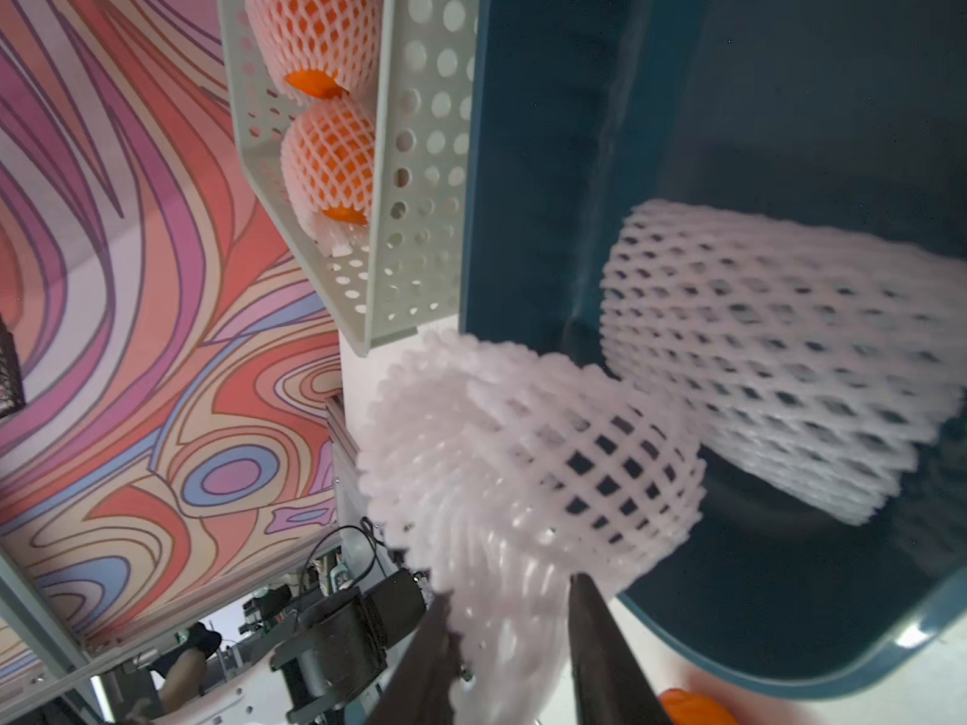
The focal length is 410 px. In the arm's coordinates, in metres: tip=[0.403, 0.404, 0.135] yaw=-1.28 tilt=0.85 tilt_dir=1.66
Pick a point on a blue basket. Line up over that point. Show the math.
Blue basket: at (927, 123)
Spot straight below the gripper: (522, 598)
Offset right in the picture ≈ 0.036 m
Offset up in the picture ≈ 0.102 m
Picture right, in the arm's axes = (cos(yaw), sin(yaw)) = (cos(-1.28), sin(-1.28)) = (0.287, -0.958)
Picture up, in the arm's axes = (-sin(yaw), cos(yaw)) = (0.958, 0.287)
Move = offset right · picture right + offset up · picture up = 0.036 · (0.287, -0.958) + 0.102 · (0.958, 0.287) = (0.108, -0.005) m
Goal = tip + move = (0.403, 0.404) + (0.108, -0.005) = (0.511, 0.399) m
Length of the move = √(0.108² + (-0.005)²) = 0.108 m
Already lined up (within 0.02 m)? 0.108 ≥ 0.02, so no
